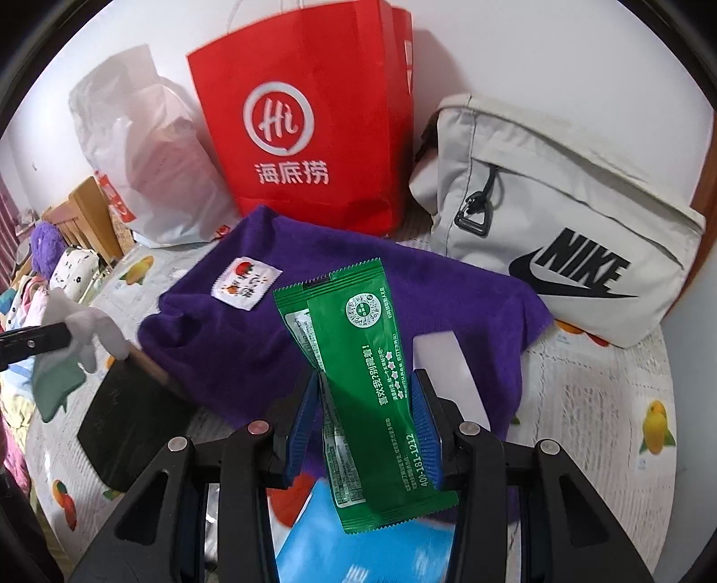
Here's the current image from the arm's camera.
The spot at pixel [157, 222] is how far from the camera? Answer: 11.6 in
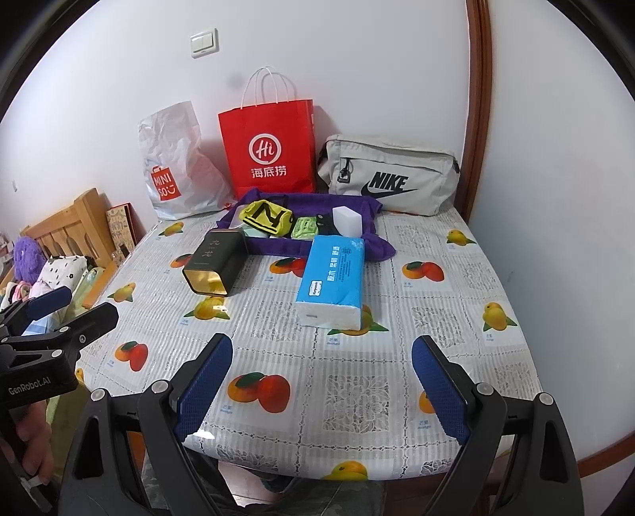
The spot at pixel [152, 351] is how far from the camera? Answer: 12.3 in
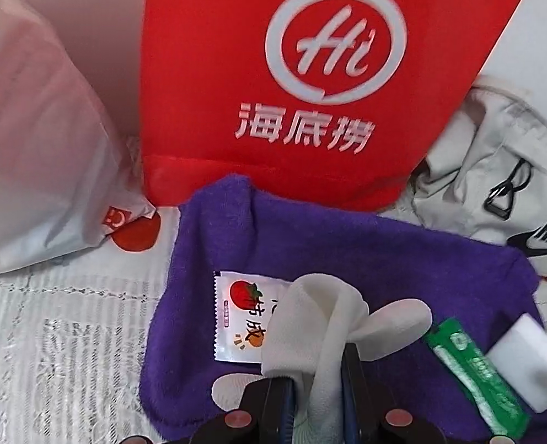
The spot at pixel [242, 428] is how far from the camera? Answer: 2.7 in
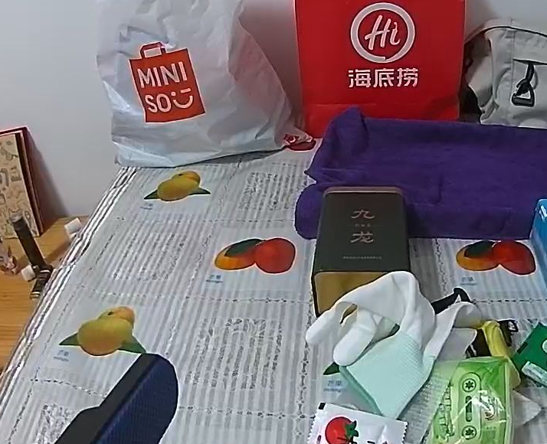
The spot at pixel [368, 370] is how far from the camera? Answer: 12.8 in
